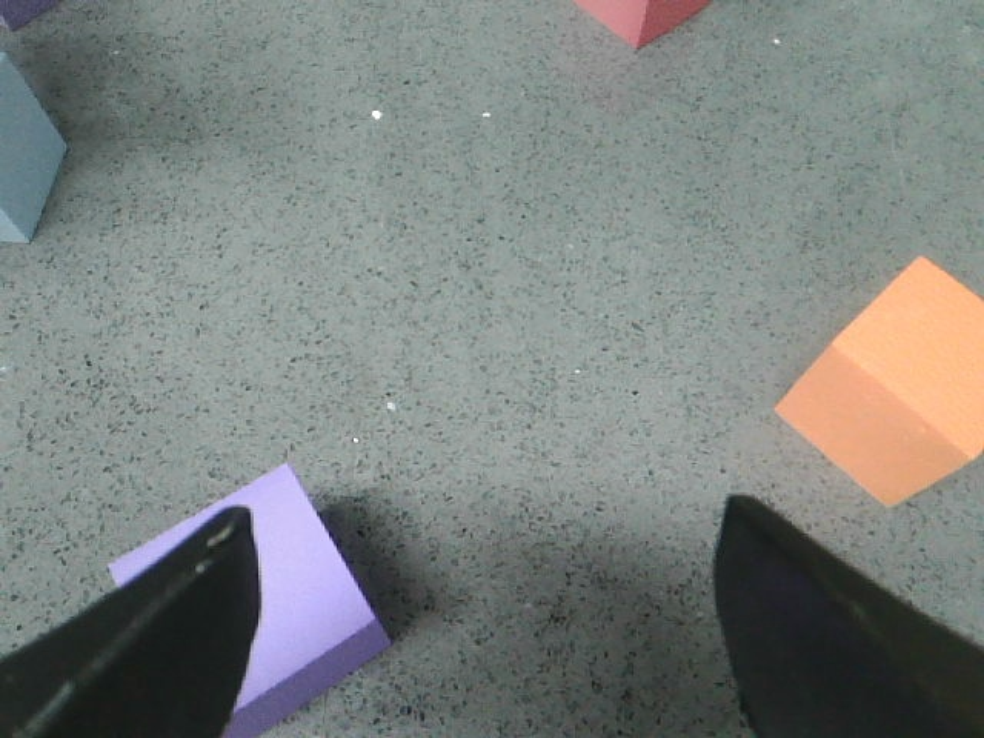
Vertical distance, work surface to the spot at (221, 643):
0.203 m
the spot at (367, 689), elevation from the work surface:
0.000 m
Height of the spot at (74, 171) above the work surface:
0.000 m
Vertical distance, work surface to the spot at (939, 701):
0.232 m
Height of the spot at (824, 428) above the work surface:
0.016 m
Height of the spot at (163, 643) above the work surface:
0.216 m
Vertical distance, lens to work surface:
0.302 m
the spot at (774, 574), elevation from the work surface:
0.211 m
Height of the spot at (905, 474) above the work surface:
0.028 m
